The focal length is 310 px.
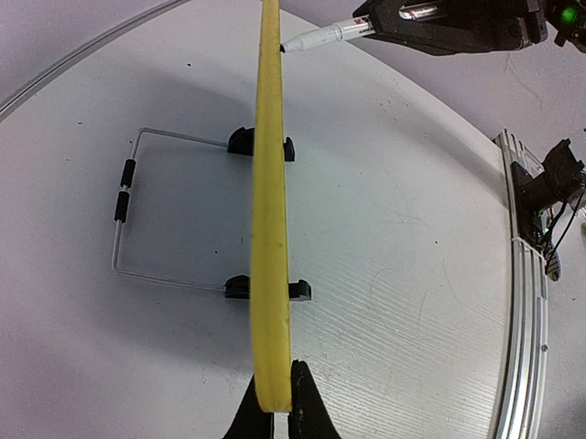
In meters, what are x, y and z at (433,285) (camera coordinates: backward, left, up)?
(-0.329, -0.173, -0.084)

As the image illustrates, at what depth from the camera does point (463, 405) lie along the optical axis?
0.26m

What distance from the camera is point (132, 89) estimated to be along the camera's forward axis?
33.7 centimetres

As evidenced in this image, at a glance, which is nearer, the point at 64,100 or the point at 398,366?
the point at 398,366

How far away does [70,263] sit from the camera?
22.5cm

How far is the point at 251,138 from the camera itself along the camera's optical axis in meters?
0.33

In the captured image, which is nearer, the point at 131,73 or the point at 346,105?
the point at 131,73

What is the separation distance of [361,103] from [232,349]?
1.289 feet

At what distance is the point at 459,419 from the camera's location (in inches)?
9.99

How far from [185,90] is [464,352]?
46.8cm

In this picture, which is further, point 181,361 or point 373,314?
point 373,314

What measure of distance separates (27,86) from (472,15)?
49.8cm

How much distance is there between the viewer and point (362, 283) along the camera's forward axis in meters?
0.30

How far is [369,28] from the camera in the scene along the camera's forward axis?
0.13m

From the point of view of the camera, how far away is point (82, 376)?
7.33 inches

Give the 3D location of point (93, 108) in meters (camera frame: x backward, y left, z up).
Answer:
(-0.307, 0.227, 0.125)

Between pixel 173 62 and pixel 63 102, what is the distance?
161 millimetres

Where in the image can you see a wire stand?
(122, 206)
